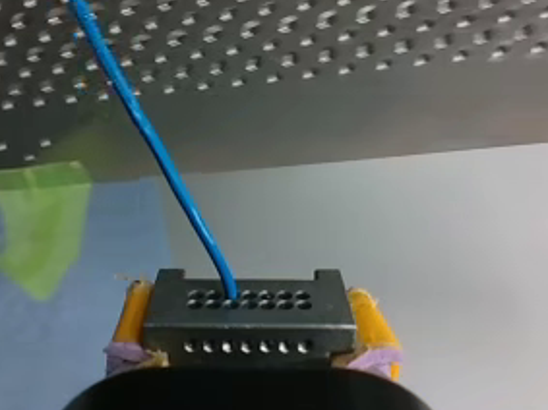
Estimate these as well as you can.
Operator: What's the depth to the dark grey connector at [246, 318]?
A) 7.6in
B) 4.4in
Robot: B
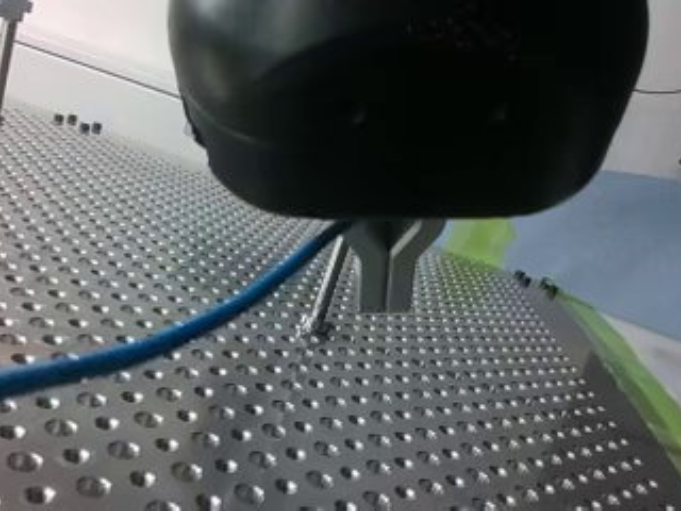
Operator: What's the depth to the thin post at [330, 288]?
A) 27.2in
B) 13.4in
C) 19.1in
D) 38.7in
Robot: B
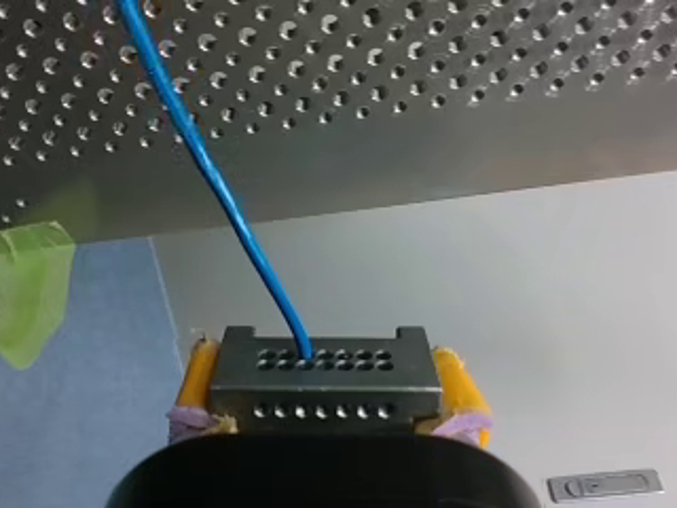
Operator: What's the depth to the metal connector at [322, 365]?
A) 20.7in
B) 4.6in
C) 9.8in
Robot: B
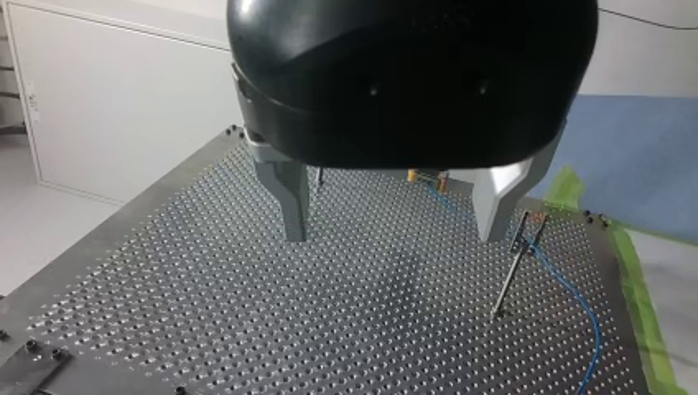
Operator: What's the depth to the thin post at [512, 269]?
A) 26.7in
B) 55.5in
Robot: A
